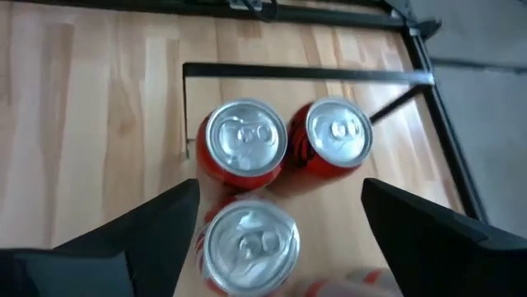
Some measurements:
In which direction and by how much should the end effector translate sideways to align with the silver lid at pixel x=245, y=139 (centimeters)?
2.0 cm to the left
What is the lateral distance, with direction, from the gripper tips to the red can at pixel x=330, y=137 (centimeters)?
3.9 cm to the right
How far should the end effector advance along its axis to be level with the red can at pixel x=330, y=137 (centimeters)?
~8.5 cm
From this vantage point, how far off is the silver lid at pixel x=245, y=139 (centimeters)?
~17.1 cm
